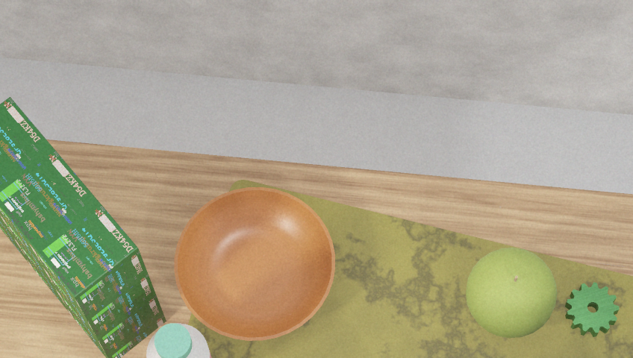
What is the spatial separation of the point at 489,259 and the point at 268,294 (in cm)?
20.5

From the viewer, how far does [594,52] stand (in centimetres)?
202.1

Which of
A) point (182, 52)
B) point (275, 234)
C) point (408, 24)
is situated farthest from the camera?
point (182, 52)

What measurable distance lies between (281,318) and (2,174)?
302mm

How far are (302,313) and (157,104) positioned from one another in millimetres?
812

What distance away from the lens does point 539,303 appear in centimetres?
140.3

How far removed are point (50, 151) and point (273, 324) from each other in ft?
0.914

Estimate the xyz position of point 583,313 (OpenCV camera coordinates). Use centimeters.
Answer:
(23.9, 12.1, 145.1)

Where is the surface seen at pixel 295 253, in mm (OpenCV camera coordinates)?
(-20, 69, 1487)

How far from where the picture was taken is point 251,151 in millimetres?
2177

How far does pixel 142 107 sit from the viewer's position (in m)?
2.202

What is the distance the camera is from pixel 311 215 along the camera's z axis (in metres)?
1.472

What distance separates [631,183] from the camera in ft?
7.055

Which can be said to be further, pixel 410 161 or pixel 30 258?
pixel 410 161

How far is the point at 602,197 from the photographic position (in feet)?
4.940

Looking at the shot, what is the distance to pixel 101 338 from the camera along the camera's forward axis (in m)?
1.379

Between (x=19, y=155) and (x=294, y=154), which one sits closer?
(x=19, y=155)
